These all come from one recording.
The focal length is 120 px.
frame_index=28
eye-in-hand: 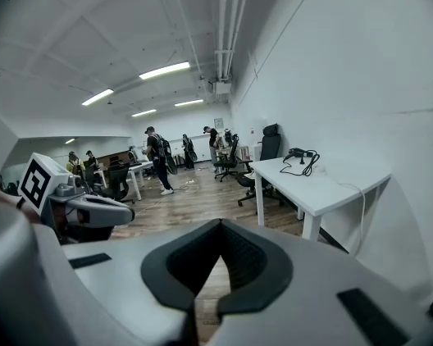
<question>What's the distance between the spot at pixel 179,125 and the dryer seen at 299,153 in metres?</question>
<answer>5.10</answer>
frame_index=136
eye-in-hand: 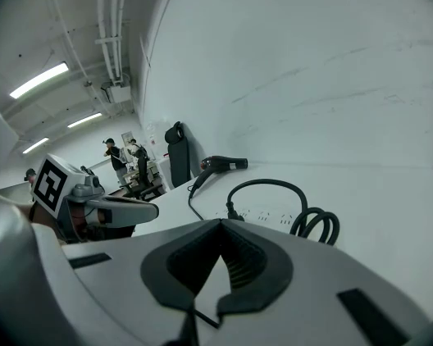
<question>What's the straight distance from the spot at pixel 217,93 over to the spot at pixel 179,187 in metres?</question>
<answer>0.53</answer>
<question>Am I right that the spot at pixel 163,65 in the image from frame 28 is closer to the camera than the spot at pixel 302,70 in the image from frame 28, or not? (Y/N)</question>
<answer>N.</answer>
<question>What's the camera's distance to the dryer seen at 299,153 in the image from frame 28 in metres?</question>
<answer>1.02</answer>
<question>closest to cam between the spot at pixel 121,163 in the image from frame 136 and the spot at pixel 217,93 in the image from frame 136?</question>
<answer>spot at pixel 217,93 in the image from frame 136</answer>
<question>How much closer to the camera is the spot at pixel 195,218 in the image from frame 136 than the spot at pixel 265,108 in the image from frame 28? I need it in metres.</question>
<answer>1.55</answer>
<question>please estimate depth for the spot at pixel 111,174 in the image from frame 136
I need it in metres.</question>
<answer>3.60</answer>
